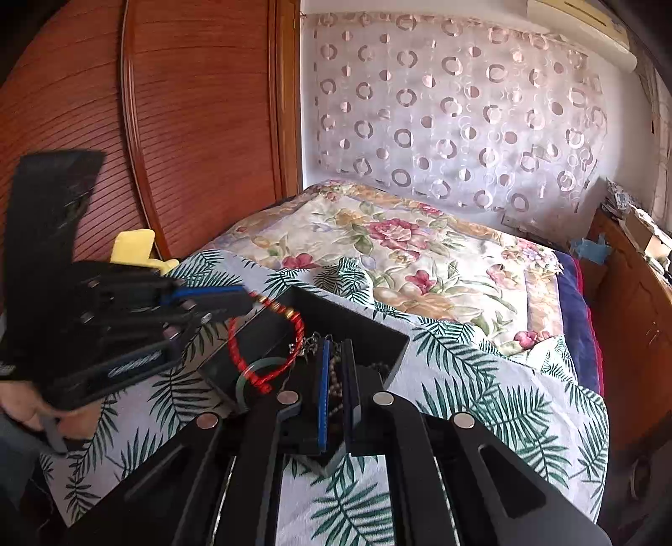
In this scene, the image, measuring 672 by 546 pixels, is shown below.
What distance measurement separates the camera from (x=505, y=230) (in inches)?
64.81

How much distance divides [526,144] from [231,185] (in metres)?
1.84

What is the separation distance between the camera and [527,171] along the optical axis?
131.1cm

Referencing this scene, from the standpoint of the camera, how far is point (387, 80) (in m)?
1.43

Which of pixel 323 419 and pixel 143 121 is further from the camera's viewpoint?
pixel 143 121

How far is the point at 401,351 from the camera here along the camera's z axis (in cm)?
19.6

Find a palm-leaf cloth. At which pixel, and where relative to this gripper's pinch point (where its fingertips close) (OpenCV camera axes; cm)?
(483, 378), offset (15.6, 6.4, 9.8)

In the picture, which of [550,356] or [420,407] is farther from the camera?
[550,356]

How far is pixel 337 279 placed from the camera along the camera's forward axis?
2.297 ft

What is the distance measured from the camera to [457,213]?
5.899 ft

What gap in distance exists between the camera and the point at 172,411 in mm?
200

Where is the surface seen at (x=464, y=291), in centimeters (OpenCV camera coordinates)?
(41.6, 2.5, 75.7)

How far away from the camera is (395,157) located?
1.79 m

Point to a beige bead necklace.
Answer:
[335, 378]

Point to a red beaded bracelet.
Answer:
(269, 336)

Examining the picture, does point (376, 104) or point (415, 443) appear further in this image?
point (376, 104)

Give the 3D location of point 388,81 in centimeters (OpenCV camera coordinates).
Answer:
(39.1, -147.2, 143.0)

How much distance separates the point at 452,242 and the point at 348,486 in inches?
40.15

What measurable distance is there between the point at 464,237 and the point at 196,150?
116.8 cm

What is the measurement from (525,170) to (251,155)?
69.14 inches
